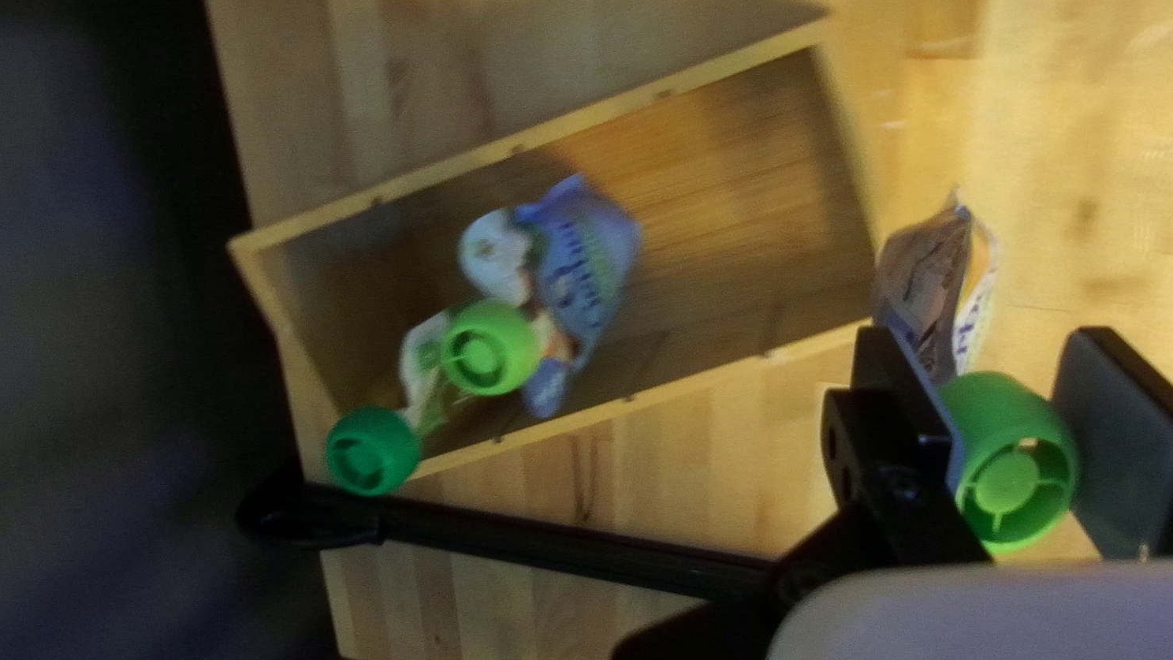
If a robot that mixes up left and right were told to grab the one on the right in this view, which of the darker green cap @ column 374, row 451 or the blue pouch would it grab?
the darker green cap
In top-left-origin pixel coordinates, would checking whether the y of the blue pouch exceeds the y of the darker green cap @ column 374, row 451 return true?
no
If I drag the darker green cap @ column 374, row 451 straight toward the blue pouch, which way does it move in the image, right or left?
right
